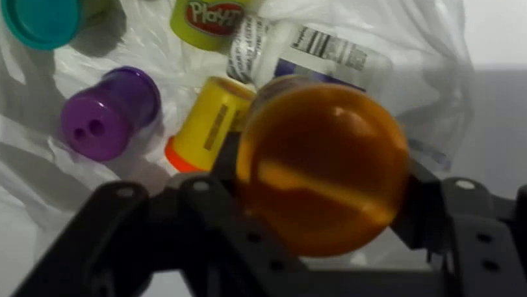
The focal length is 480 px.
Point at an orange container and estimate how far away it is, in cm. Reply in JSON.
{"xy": [323, 148], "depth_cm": 14.3}
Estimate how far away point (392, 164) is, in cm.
13.9
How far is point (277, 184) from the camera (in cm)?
14.1
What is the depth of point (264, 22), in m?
0.274
